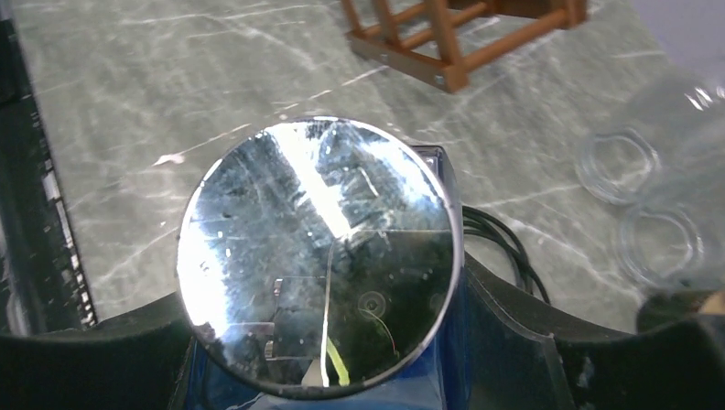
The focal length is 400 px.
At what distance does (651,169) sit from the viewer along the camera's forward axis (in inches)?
16.39

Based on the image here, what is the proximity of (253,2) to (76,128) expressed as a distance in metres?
0.26

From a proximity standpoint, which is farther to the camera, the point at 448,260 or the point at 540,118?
the point at 540,118

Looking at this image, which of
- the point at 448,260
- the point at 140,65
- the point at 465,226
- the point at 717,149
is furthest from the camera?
the point at 140,65

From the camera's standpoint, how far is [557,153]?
436mm

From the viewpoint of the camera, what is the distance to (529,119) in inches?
17.60

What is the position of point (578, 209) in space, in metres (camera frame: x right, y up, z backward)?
(0.234, -0.004, -0.421)

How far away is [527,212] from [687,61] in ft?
0.88

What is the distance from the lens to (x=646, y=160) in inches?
16.50

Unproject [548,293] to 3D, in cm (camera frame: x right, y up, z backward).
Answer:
(19.2, -9.1, -40.1)

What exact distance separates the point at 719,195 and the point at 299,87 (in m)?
0.41

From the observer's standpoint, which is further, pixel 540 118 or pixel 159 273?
pixel 540 118

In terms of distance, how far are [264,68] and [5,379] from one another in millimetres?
472

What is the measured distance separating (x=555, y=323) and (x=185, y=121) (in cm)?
47.1

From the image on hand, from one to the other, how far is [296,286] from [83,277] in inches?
17.61

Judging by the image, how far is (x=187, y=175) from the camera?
445 mm

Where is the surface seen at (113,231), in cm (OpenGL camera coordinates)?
(-26.7, -2.9, -43.2)

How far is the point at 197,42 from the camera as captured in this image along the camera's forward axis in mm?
485

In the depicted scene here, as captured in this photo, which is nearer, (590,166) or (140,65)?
(590,166)

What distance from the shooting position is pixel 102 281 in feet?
1.38

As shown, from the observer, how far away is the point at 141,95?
47.0cm

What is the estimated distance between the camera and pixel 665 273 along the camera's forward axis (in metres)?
0.39

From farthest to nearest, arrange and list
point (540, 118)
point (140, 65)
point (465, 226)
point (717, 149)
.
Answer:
1. point (140, 65)
2. point (540, 118)
3. point (465, 226)
4. point (717, 149)
